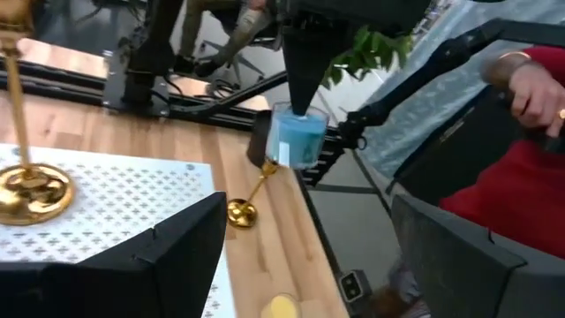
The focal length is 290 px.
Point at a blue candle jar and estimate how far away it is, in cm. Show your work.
Position in the image: (296, 140)
Edge pixels: (269, 130), (323, 142)
Size in pixels = √((323 − 269)² + (142 − 130)²) = 55 px
Actual size ≈ 4.9 cm
Distance from the camera = focal length × actual size ÷ size in pixels = 290 × 4.9 ÷ 55 = 25.8 cm
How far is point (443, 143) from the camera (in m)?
2.10
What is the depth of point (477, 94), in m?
1.91
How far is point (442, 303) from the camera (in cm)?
7.9
